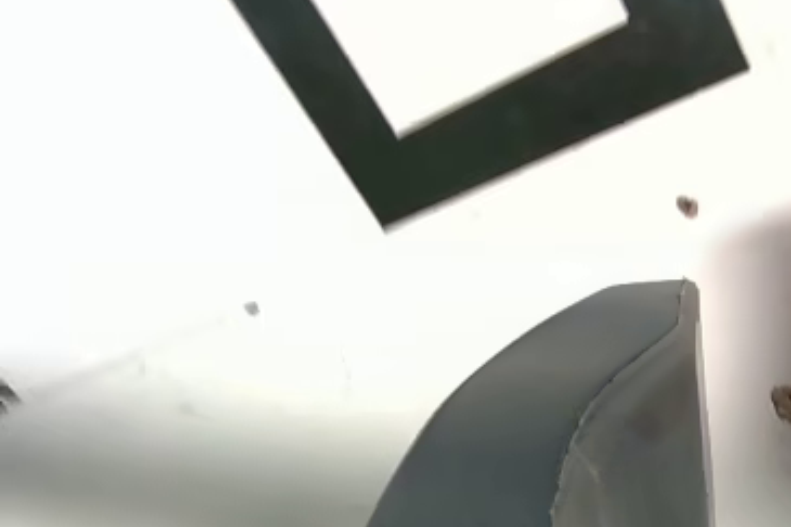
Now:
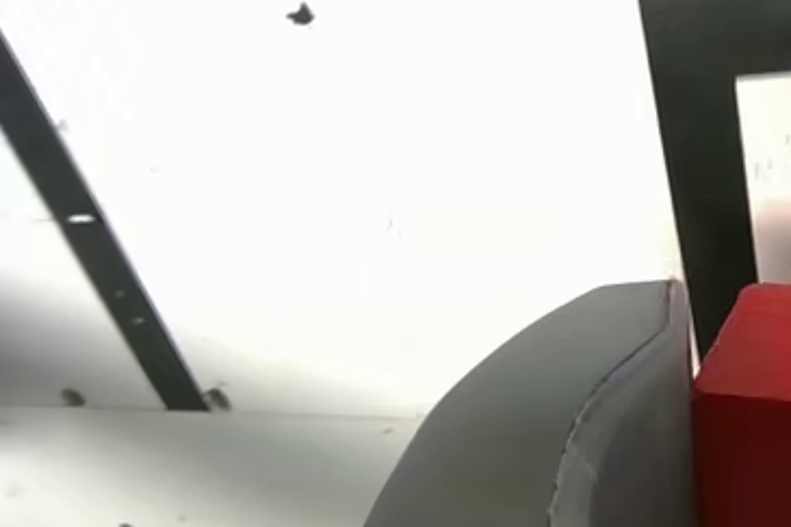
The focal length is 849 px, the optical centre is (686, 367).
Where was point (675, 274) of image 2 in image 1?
[264, 64]
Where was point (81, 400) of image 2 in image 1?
out of view
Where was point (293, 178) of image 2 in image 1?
out of view
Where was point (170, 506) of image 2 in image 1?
out of view
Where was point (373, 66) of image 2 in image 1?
out of view
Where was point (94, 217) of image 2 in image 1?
out of view
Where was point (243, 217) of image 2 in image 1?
out of view
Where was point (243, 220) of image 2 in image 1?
out of view
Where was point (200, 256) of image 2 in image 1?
out of view
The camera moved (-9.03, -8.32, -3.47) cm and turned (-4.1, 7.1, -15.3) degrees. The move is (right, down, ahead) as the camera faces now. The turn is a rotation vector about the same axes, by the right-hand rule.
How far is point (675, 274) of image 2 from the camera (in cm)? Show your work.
Match in image 1: (264, 64)
Lens distortion: small
With the camera's turn undone = (264, 64) rotated by (4.1, -7.1, 15.3) degrees = (224, -157)
Disparity in x = 224 − 675 = -451 px
Pixels from centre = 224 − 686 = -462 px
Depth = (focal length × move right − pixels from centre × move ahead) ÷ disparity = (849 × (-9.03) − (-462) × (-3.47)) ÷ (-451) = (-7666.47 − 1603.14) ÷ (-451) = -9269.61 ÷ (-451) = 20.6 cm
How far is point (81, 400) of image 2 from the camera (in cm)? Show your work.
Match in image 1: out of view, so can't triangulate
Estimated depth ≈ 29.1 cm
